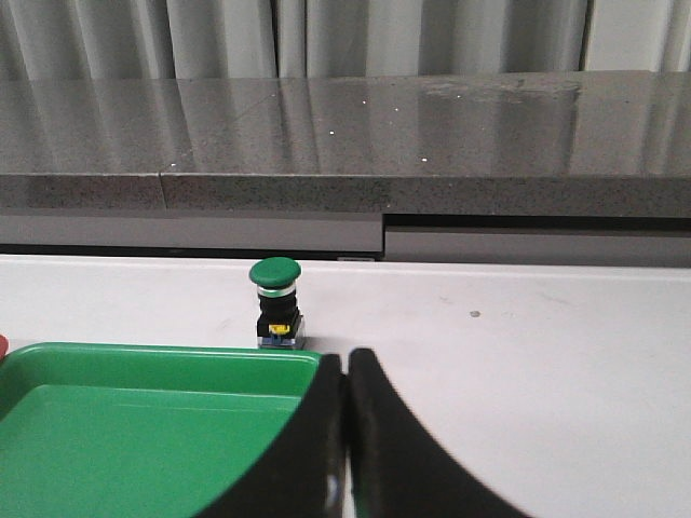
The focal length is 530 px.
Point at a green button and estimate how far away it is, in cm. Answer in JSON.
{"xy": [274, 272], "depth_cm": 38.8}
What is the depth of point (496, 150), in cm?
57.2
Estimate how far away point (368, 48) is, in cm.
102.8
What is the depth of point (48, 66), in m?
1.043
